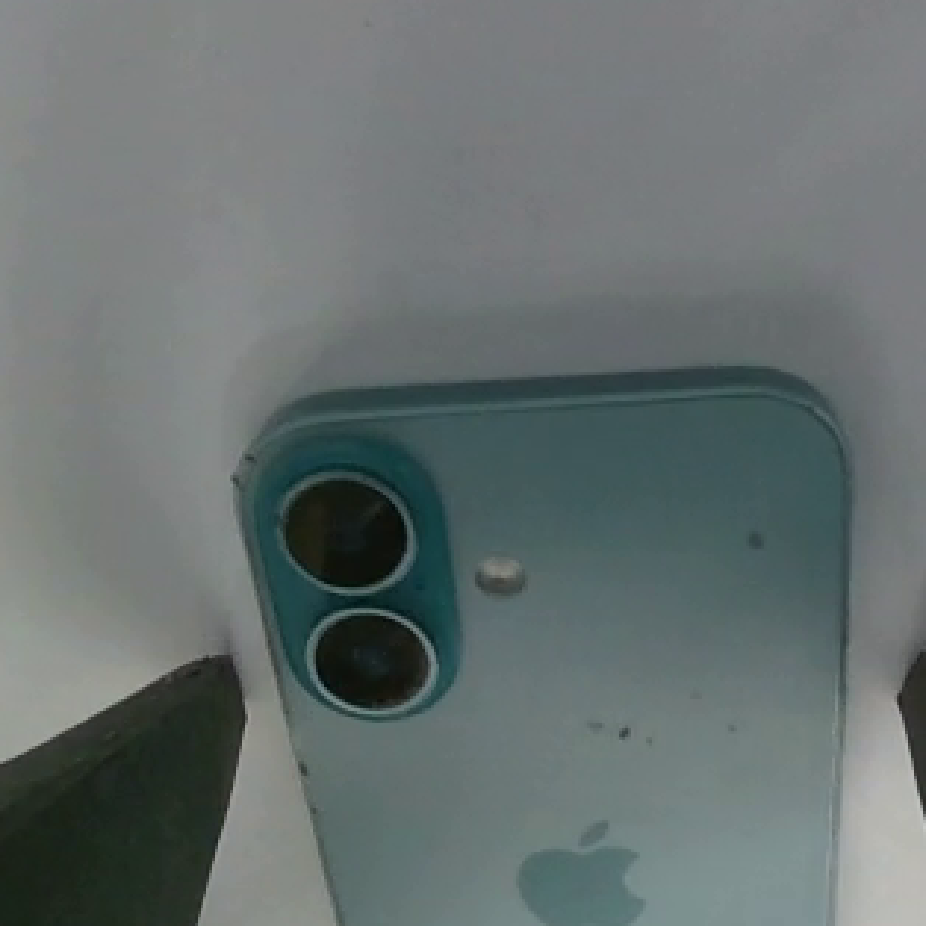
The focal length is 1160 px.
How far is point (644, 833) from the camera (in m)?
0.16
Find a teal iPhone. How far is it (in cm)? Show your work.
Position in the image: (558, 877)
Opposite edges: (307, 800), (837, 770)
Apparent span = √((837 − 307)² + (800 − 770)²) = 531 px
True span ≈ 7.3 cm
Distance = focal length × true span / apparent span = 1160 × 7.3 / 531 = 15.9 cm
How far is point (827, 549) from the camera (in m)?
0.14
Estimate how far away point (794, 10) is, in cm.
11.3
